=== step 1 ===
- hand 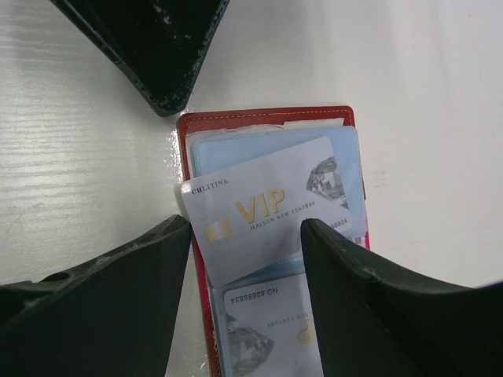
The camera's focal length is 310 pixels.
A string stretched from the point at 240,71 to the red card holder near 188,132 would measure 45 mm.
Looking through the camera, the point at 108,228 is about 142 mm away.
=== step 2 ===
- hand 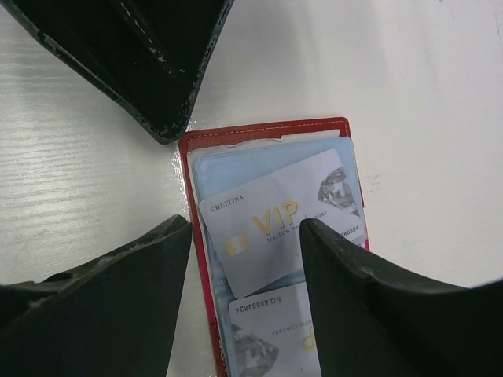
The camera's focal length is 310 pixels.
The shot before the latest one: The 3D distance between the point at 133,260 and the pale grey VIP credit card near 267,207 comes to 83 mm.
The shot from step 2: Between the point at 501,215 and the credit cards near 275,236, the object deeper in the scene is the point at 501,215.
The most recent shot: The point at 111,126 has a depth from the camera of 149 mm.
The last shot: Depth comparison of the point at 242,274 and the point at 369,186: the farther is the point at 369,186.
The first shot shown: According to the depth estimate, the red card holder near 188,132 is 153 mm from the camera.
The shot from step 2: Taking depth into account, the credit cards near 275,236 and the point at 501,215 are 195 mm apart.
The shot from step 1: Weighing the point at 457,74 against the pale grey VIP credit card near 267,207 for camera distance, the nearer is the pale grey VIP credit card near 267,207.
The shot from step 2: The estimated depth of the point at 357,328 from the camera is 74 mm.
